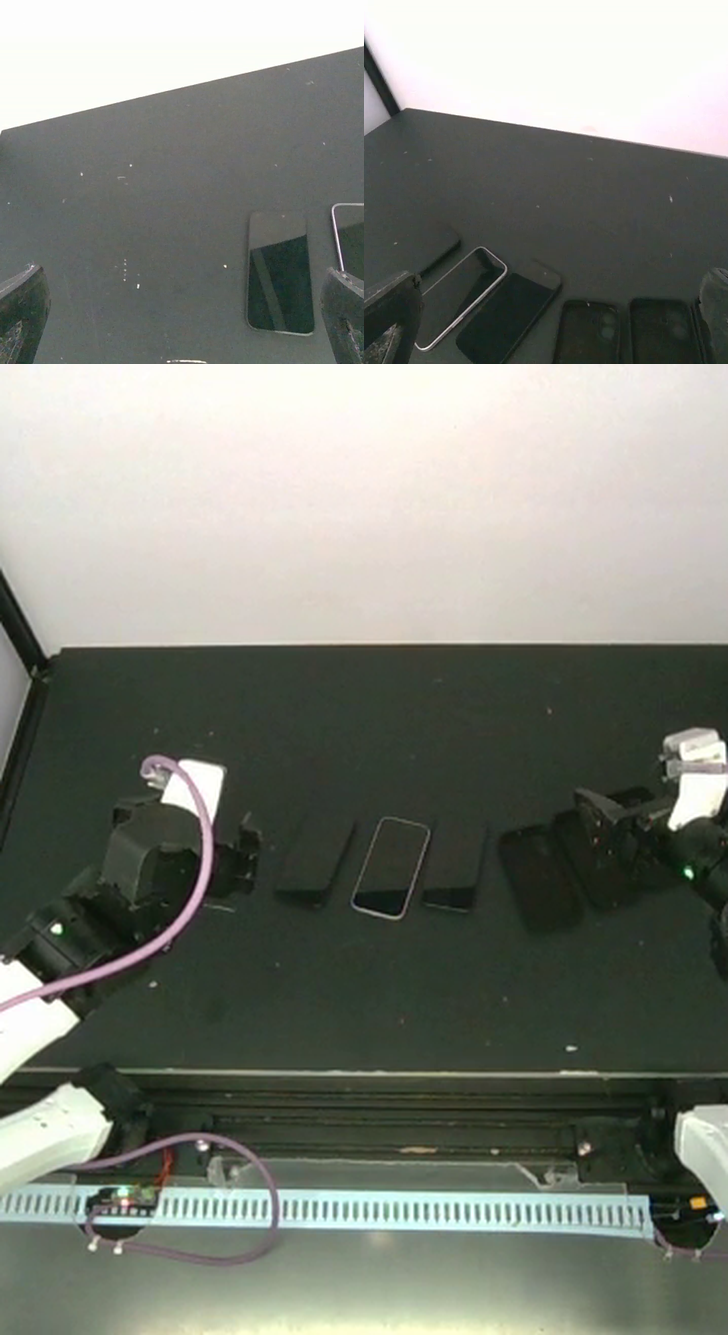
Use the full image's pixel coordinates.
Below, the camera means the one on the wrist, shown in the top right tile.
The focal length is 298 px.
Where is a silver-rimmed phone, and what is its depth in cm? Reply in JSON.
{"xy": [461, 295], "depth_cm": 40.6}
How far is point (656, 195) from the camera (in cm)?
50.8
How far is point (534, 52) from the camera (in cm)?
59.1
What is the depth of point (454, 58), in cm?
69.2
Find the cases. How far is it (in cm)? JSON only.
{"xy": [588, 330], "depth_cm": 36.1}
